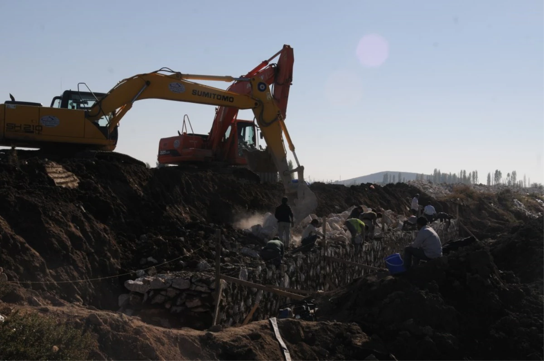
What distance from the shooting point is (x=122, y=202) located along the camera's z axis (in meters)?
13.4

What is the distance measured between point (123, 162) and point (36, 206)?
584 cm

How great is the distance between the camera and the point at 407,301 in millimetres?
7926

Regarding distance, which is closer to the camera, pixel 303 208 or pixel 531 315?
pixel 531 315

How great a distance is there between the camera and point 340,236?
51.2ft

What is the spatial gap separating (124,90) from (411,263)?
8527mm

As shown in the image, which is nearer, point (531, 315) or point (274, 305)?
point (531, 315)

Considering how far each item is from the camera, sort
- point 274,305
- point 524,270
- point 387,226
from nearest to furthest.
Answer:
point 274,305 → point 524,270 → point 387,226

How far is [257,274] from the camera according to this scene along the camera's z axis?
9883 millimetres

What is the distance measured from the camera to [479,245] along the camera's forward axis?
10.5 metres

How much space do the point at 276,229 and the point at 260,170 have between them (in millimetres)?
5209

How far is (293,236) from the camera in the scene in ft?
54.5

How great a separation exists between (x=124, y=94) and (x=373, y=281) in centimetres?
869

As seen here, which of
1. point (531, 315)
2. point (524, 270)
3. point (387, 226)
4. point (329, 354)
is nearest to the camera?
point (329, 354)

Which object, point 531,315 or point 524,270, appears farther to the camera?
point 524,270

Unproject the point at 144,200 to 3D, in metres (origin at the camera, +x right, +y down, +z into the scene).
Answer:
(-3.09, 0.49, 14.21)

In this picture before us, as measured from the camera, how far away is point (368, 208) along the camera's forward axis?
22.2 m

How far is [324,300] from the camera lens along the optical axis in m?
8.65

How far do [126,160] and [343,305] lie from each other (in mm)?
9587

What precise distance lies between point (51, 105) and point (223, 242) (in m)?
6.08

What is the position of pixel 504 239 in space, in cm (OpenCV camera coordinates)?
(592, 149, 1491)

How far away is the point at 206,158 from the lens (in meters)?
19.4

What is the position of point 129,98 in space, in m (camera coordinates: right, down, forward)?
(-3.55, -2.05, 14.60)
